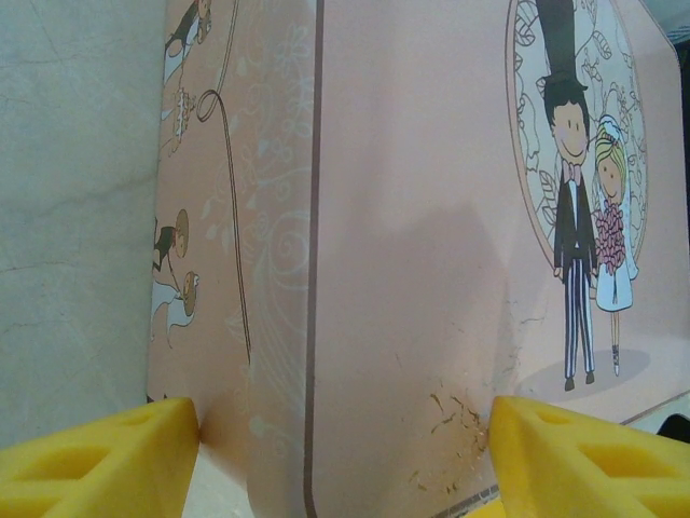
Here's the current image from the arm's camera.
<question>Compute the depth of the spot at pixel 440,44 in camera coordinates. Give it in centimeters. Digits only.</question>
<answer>9.1</answer>
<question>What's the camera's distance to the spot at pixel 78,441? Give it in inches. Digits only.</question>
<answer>2.8</answer>
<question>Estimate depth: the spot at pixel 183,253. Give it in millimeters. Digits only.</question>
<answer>105</answer>
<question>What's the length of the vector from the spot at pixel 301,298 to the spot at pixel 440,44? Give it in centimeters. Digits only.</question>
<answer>6.4</answer>
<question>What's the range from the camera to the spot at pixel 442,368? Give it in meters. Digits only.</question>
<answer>0.086</answer>
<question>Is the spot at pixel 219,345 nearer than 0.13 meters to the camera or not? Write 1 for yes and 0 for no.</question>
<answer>1</answer>
